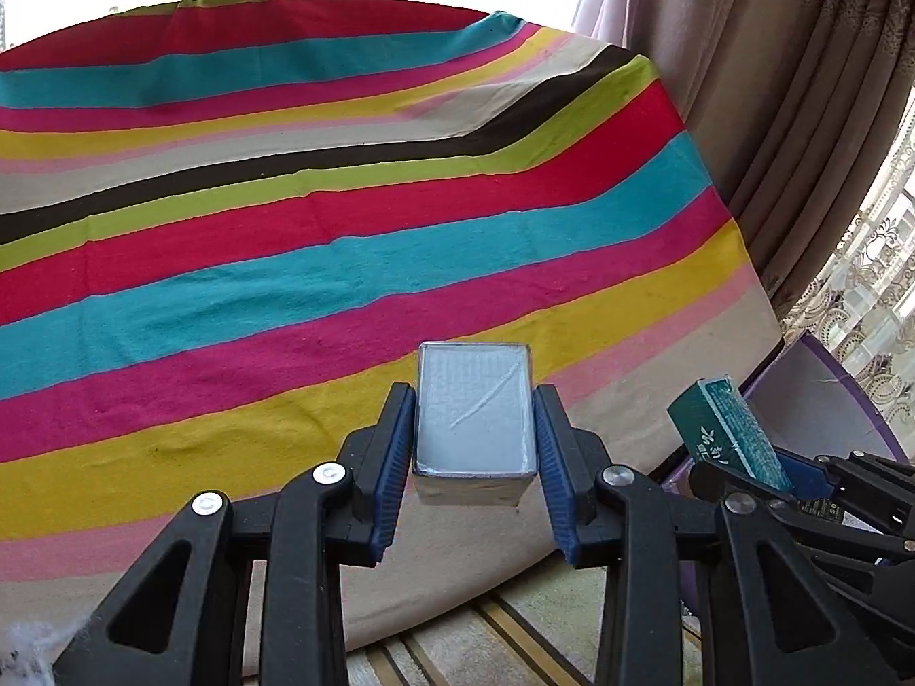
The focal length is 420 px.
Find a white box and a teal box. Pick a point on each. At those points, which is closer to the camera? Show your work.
White box: at (476, 454), depth ≈ 9.0 cm
Teal box: at (714, 420), depth ≈ 13.8 cm
Compare the depths: 9.0 < 13.8
Answer: white box
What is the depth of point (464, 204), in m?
0.352
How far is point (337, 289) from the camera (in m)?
0.246
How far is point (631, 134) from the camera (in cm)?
41.2
